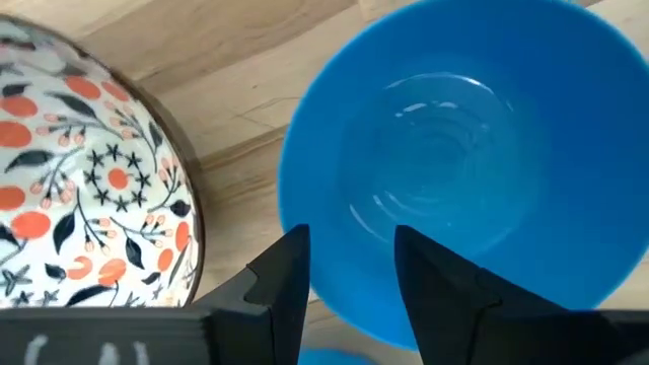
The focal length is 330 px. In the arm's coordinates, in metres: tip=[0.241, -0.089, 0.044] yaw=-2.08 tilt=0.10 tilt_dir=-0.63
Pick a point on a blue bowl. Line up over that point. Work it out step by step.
Blue bowl: at (467, 135)
Where the gripper would land: (348, 205)
Offset right in the picture: about 0.051 m
Offset up in the picture: about 0.031 m
Picture right, in the arm's axes = (cos(yaw), sin(yaw)) = (cos(-2.08), sin(-2.08)) = (-0.487, -0.873)
Picture up, in the arm's axes = (-sin(yaw), cos(yaw)) = (0.873, -0.487)
Move = offset right * picture right + offset up * picture up = 0.051 * (-0.487, -0.873) + 0.031 * (0.873, -0.487) = (0.002, -0.060) m
New position = tip + move = (0.241, -0.089) + (0.002, -0.060) = (0.243, -0.149) m
Distance to move = sqrt(0.002^2 + (-0.060)^2) = 0.060 m
Already lined up (within 0.02 m)? 0.060 >= 0.02, so no
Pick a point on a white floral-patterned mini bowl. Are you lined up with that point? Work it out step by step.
White floral-patterned mini bowl: at (102, 226)
Where the gripper would land: (348, 205)
Offset right in the picture: about -0.116 m
Offset up in the picture: about -0.011 m
Picture right, in the arm's axes = (cos(yaw), sin(yaw)) = (cos(-2.08), sin(-2.08)) = (-0.487, -0.873)
Picture up, in the arm's axes = (-sin(yaw), cos(yaw)) = (0.873, -0.487)
Move = offset right * picture right + offset up * picture up = -0.116 * (-0.487, -0.873) + (-0.011) * (0.873, -0.487) = (0.047, 0.107) m
New position = tip + move = (0.241, -0.089) + (0.047, 0.107) = (0.288, 0.018) m
Distance to move = sqrt(0.047^2 + 0.107^2) = 0.117 m
Lined up (within 0.02 m)? 0.117 >= 0.02, so no
